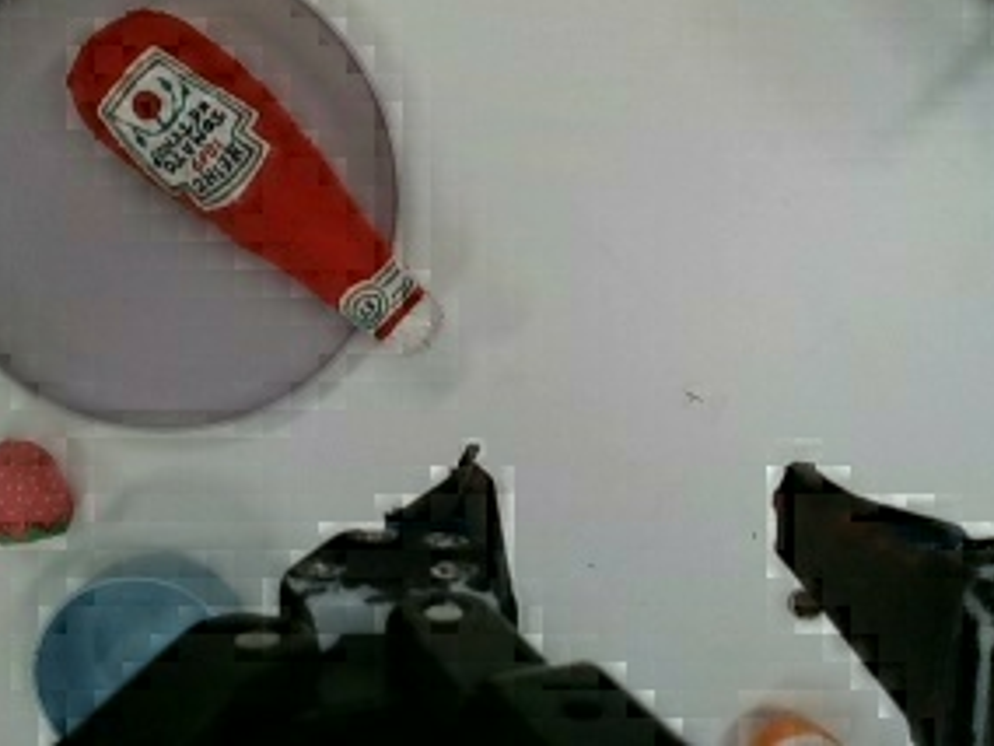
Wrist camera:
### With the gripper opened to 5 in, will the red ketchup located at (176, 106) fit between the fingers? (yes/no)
yes

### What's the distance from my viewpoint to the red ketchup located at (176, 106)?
53.2 cm

